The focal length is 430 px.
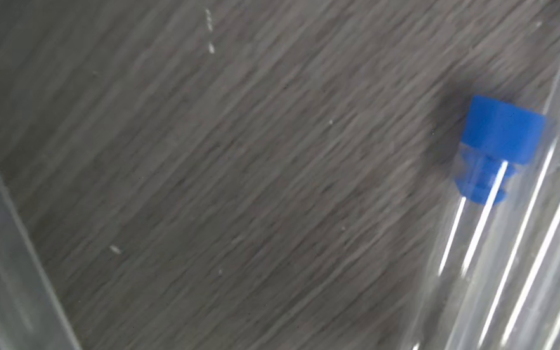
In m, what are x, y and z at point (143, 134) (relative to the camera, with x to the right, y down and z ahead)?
(-0.032, -0.009, 0.114)

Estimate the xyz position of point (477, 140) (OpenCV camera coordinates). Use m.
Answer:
(0.043, -0.007, 0.086)

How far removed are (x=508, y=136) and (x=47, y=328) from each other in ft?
0.425

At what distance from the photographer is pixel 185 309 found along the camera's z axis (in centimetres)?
11.9

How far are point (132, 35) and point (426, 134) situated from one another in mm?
72

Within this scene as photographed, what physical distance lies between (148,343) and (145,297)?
13 millimetres

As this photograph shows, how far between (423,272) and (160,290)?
70 millimetres

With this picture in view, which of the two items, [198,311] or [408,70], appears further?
[198,311]

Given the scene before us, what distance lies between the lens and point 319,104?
0.334 ft

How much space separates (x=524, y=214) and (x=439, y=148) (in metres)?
0.026

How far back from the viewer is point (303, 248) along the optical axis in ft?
0.354

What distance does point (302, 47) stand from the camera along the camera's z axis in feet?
0.331

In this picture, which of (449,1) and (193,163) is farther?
(193,163)

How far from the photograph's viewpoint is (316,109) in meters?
0.102

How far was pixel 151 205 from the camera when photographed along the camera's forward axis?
11.6cm

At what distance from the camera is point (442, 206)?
0.098m

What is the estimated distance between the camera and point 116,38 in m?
0.112

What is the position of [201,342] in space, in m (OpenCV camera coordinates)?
(-0.020, 0.043, 0.119)

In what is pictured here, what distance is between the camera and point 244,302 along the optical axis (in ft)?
0.374

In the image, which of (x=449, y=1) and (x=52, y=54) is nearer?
(x=449, y=1)

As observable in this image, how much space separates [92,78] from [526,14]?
10.1 cm
